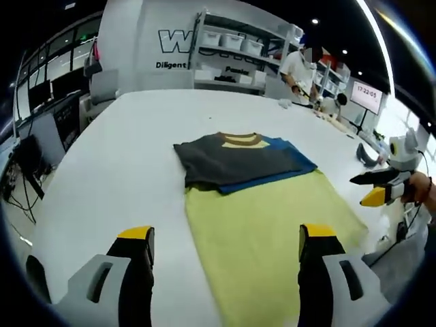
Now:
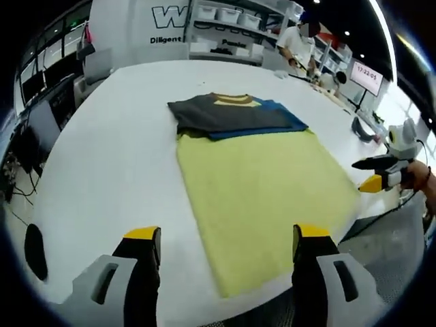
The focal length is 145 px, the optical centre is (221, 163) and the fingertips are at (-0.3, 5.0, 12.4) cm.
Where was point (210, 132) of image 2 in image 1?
[220, 185]
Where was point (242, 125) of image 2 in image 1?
[252, 173]
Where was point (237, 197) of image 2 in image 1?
[248, 256]
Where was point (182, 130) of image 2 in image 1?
[191, 184]
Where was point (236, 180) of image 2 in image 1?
[247, 239]
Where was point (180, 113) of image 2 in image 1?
[188, 161]
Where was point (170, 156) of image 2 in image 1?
[178, 209]
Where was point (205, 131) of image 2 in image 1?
[215, 184]
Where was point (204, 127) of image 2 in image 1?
[214, 180]
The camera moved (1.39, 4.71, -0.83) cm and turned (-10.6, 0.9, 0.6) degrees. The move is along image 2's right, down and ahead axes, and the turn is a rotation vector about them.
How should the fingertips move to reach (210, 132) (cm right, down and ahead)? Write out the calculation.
Same point in image 1: (220, 185)
Lens distortion: small
Without the rotation = (220, 185) rotated by (10.6, -0.9, -0.6) degrees = (218, 158)
Parallax in y = 158 - 132 = 26 px
Pixels from centre = 158 - 163 = -5 px
Depth = (focal length × move down - pixels from centre × move ahead) / parallax = (145 × 4.71 - (-5) × (-0.83)) / 26 = (682.95 - 4.15) / 26 = 678.8 / 26 = 26.1 cm
Right of the camera ≈ -2.1 cm
Down from the camera ≈ -5.7 cm
From the fingertips = (right, down, depth) - fingertips = (-2.1, -5.7, 26.1) - (-0.3, 5.0, 12.4) = (-1.8, -10.7, 13.7) cm
Is that point where the fingertips would close? no
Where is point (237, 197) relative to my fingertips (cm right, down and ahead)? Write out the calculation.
Same point in image 1: (248, 256)
Lens distortion: too large to triangulate
Estimated depth ≈ 18.9 cm
Right of the camera = (x - centre x) × depth / focal length = (237 - 221) × 18.9 / 145 = 2.1 cm
Down from the camera = (y - centre y) × depth / focal length = (197 - 163) × 18.9 / 145 = 4.4 cm
From the fingertips = (right, down, depth) - fingertips = (2.1, 4.4, 18.9) - (-0.3, 5.0, 12.4) = (2.4, -0.6, 6.5) cm
Is that point where the fingertips would close? no
